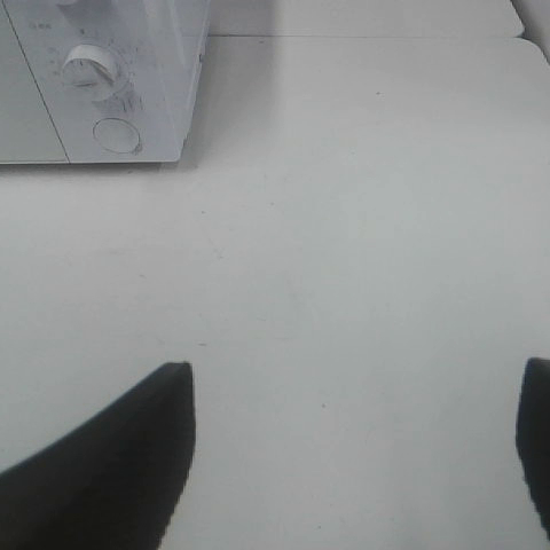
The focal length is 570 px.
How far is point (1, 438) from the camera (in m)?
0.359
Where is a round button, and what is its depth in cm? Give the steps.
Position in the image: (117, 134)
Edges: (94, 135), (139, 135)
Apparent span = 139 − 94 = 45 px
Actual span ≈ 3.6 cm
Depth = focal length × actual span ÷ apparent span = 570 × 3.6 ÷ 45 = 45.6 cm
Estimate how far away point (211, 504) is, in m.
0.340
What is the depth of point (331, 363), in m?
0.403
